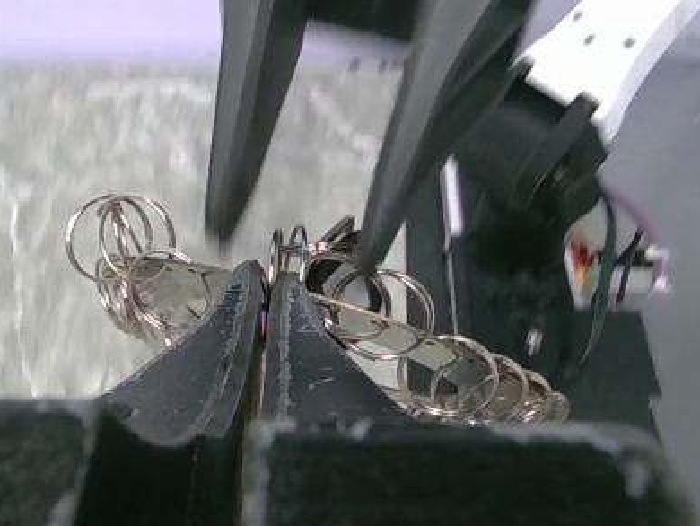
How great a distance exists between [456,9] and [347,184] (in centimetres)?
45.4

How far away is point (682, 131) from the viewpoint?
62.0cm

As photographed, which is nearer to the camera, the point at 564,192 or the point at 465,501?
the point at 465,501

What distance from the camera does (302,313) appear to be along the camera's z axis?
117 millimetres

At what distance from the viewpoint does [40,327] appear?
49.4cm

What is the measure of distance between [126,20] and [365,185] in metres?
0.333

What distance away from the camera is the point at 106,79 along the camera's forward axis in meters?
0.677

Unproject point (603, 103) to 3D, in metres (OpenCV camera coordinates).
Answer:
(0.142, -0.090, 0.398)

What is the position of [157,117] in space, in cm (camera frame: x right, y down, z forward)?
(-18.1, -13.6, 64.0)

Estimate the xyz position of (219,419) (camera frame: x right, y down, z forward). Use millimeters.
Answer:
(-14, 17, 76)

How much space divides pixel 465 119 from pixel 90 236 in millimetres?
449

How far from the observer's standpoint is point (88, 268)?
0.527 metres

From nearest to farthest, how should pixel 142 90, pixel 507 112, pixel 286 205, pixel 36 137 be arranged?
pixel 507 112 < pixel 286 205 < pixel 36 137 < pixel 142 90

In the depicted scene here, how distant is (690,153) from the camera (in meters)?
0.603

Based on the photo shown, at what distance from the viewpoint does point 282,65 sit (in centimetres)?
16.5

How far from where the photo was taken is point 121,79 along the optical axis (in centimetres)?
67.7

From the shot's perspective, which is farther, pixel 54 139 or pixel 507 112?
pixel 54 139

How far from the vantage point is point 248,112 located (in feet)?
0.465

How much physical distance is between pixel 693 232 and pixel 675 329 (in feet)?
0.316

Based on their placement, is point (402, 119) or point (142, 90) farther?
point (142, 90)

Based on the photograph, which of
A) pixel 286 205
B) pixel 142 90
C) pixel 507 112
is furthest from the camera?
pixel 142 90

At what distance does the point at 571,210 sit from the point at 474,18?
32.0 centimetres
